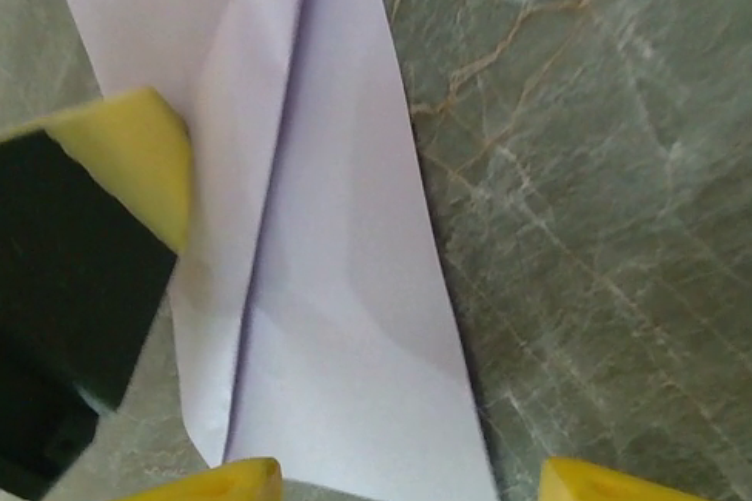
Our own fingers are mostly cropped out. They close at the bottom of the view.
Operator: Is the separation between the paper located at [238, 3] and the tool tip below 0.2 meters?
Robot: Yep.
